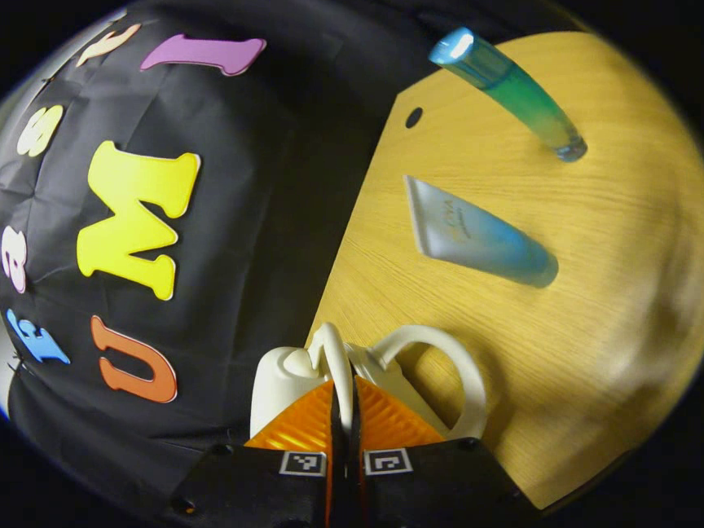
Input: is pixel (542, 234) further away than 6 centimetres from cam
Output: yes
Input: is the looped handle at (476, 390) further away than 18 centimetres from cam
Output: no
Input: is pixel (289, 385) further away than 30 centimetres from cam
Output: no
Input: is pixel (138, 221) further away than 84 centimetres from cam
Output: no
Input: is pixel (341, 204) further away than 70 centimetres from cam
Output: no
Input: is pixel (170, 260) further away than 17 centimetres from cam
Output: yes
